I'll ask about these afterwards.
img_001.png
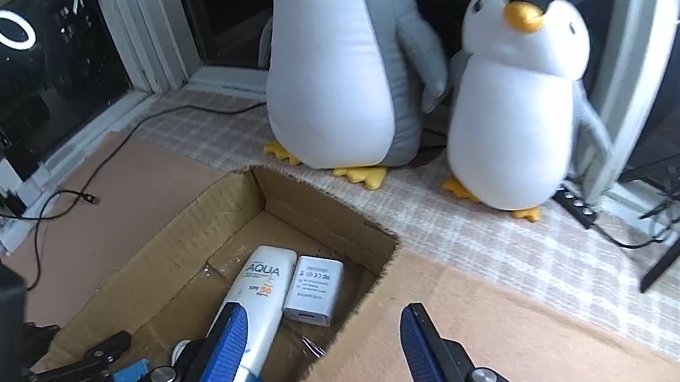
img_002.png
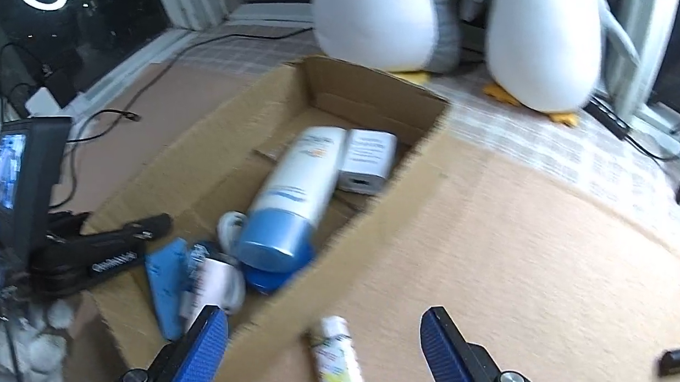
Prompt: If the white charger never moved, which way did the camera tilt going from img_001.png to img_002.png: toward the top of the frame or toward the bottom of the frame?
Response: toward the bottom of the frame

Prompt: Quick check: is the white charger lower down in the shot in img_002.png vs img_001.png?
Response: no

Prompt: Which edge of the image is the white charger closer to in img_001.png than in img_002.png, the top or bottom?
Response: bottom

